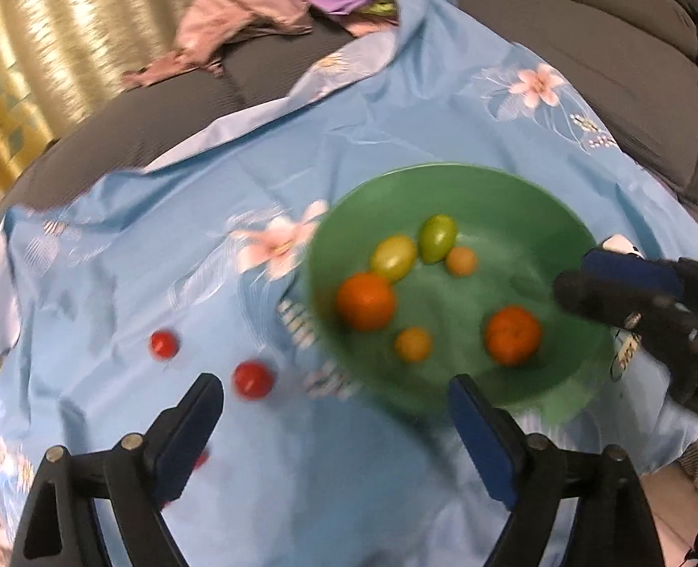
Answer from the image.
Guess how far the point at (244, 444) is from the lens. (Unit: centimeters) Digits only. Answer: 20.2
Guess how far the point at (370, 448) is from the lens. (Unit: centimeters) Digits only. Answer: 16.9
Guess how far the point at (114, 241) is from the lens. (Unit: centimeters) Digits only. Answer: 40.5
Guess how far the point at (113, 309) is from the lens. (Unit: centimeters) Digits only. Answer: 28.9
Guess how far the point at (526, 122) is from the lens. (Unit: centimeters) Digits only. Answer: 42.7
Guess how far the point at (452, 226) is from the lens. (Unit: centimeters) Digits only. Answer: 25.7
